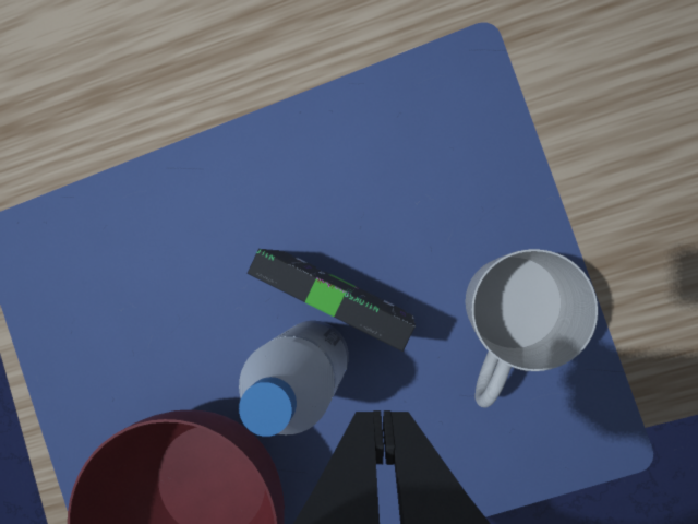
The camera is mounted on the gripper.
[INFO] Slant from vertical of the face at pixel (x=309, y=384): 30 degrees
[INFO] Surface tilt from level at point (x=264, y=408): 0 degrees
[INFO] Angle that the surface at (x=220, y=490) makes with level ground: 0 degrees
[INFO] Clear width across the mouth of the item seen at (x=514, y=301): 8.2 cm
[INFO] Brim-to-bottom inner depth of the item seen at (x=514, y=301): 6.1 cm
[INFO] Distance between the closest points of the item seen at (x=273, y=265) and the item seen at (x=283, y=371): 2.0 cm
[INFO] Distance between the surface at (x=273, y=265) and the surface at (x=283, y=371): 8.6 cm
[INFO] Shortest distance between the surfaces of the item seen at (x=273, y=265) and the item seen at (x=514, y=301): 4.0 cm
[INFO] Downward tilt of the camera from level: 84 degrees
